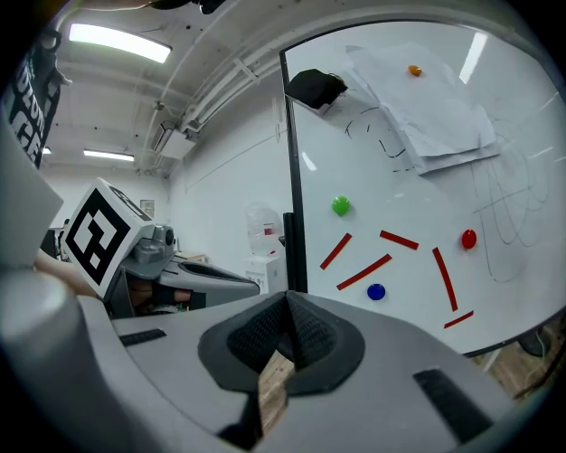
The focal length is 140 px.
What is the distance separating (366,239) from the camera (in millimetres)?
198

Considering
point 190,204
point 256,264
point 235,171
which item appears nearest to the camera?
point 256,264

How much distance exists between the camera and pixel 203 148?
7.614 feet

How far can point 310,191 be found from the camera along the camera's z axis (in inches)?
9.74

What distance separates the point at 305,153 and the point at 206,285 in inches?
10.56

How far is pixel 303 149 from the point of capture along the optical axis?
251 mm

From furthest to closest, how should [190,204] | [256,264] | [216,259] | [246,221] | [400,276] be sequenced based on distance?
[190,204] > [216,259] > [246,221] > [256,264] > [400,276]

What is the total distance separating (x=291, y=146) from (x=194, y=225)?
2.949 m

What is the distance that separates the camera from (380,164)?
7.08 inches

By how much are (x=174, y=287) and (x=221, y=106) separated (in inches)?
91.06

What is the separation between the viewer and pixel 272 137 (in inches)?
55.79

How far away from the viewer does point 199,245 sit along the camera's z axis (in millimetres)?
2463

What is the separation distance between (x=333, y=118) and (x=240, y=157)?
179.8cm

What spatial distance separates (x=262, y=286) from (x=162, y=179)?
4970 mm

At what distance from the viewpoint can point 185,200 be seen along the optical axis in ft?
9.285

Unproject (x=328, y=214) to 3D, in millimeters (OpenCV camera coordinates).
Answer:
(80, -21, 231)

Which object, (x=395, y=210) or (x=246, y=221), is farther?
(x=246, y=221)

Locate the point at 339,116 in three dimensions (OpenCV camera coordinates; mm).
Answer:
(107, -212, 207)

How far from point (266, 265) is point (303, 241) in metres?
0.946

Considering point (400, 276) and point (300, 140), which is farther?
point (300, 140)

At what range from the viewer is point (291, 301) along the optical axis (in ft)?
0.297

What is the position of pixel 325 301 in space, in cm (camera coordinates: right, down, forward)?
(2.9, 5.2, 8.4)
